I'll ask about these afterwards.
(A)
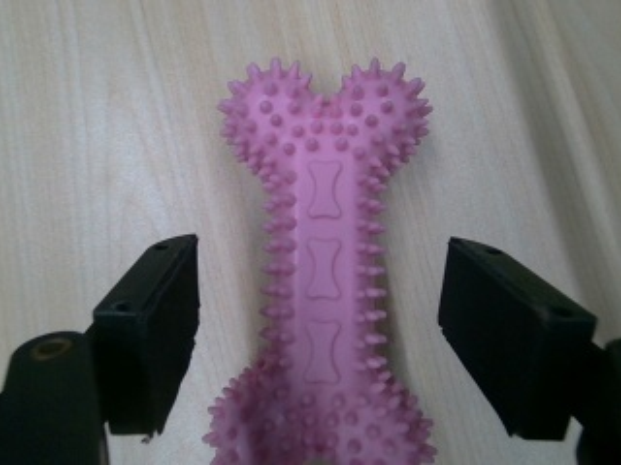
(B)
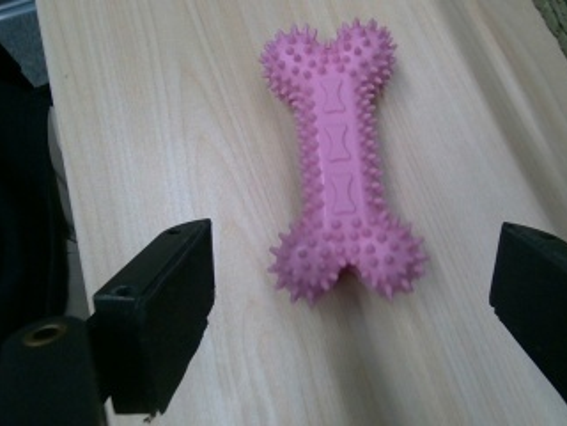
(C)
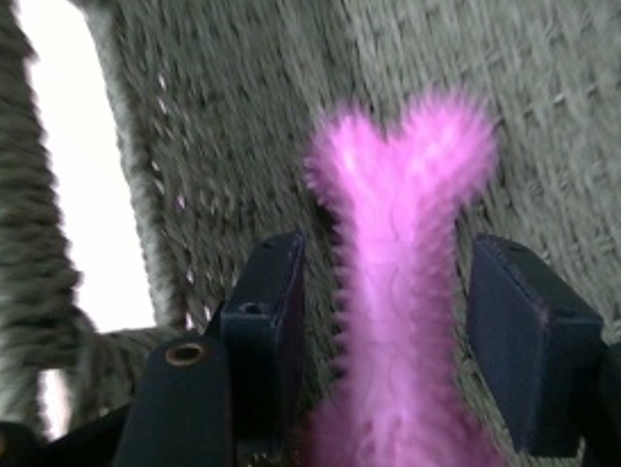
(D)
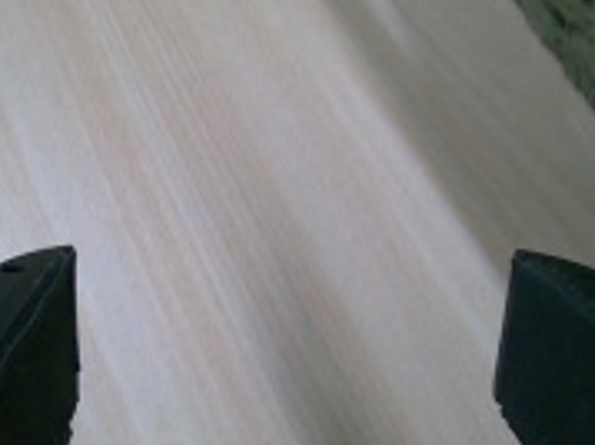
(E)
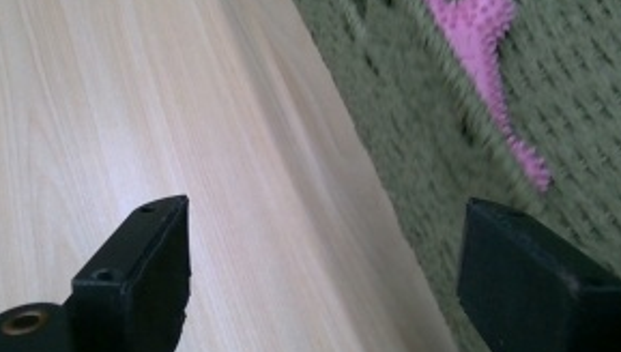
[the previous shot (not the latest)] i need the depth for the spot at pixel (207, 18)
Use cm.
20.4 cm

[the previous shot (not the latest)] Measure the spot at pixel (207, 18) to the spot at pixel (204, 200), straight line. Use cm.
5.5 cm

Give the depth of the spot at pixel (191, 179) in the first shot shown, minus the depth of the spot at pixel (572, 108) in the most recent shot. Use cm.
-11.0 cm

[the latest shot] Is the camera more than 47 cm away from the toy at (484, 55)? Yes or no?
no

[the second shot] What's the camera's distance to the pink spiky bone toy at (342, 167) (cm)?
14.5 cm

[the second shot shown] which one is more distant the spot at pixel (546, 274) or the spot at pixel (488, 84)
the spot at pixel (488, 84)

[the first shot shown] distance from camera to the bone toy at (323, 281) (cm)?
10.8 cm

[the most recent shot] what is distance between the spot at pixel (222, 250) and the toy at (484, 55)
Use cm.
16.0 cm

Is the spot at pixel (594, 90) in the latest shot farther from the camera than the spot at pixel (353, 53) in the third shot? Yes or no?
yes

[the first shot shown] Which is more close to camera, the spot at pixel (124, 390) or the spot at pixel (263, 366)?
the spot at pixel (124, 390)

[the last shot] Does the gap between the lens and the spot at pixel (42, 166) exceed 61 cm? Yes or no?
no

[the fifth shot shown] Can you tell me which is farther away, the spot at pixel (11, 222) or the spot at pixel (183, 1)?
the spot at pixel (183, 1)

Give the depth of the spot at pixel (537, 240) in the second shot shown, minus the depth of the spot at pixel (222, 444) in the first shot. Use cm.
-2.9 cm

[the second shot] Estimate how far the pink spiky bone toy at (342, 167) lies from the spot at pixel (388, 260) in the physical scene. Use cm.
3.9 cm

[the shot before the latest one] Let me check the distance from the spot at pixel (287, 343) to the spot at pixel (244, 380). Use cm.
1.3 cm

